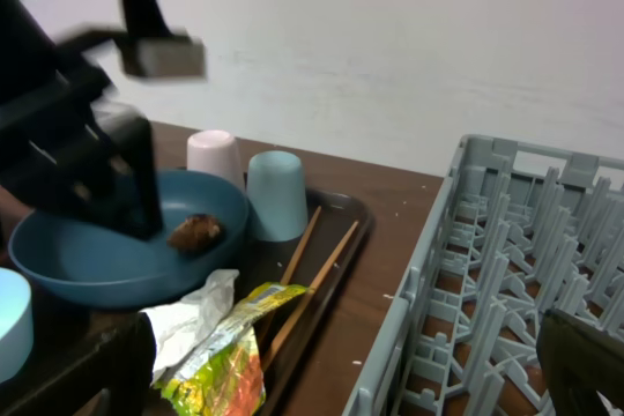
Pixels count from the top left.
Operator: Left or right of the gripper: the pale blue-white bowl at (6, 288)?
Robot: left
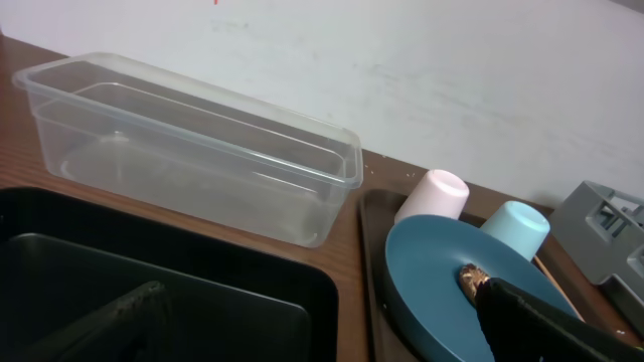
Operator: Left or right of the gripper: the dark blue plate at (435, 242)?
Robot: right
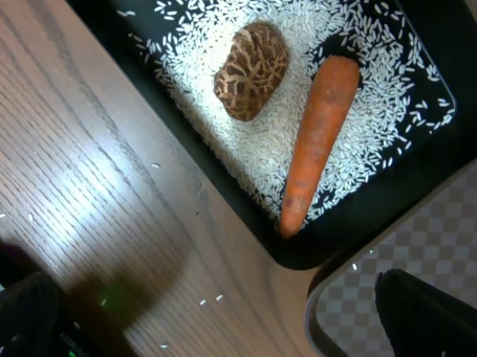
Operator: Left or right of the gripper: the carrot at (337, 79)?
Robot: right
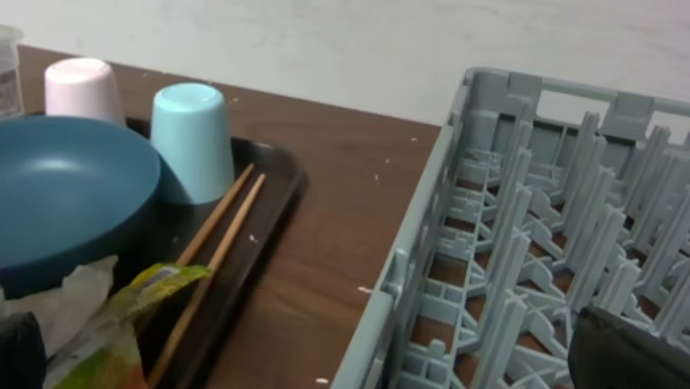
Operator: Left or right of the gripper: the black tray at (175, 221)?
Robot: left
